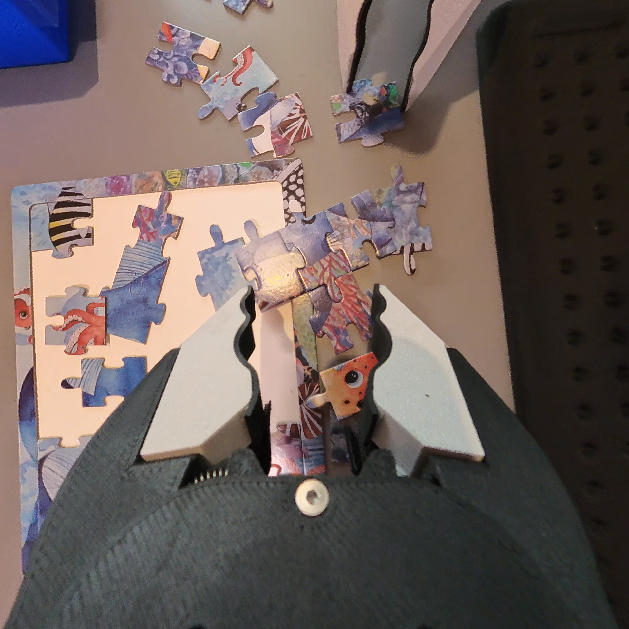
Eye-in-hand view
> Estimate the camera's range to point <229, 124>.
19.1 cm.
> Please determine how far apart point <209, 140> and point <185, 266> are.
9.4 cm.
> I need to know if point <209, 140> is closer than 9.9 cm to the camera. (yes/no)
No.
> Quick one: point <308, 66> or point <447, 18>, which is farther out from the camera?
Point <308, 66>.
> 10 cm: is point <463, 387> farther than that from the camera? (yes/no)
No.
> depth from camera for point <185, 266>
18.8 cm.
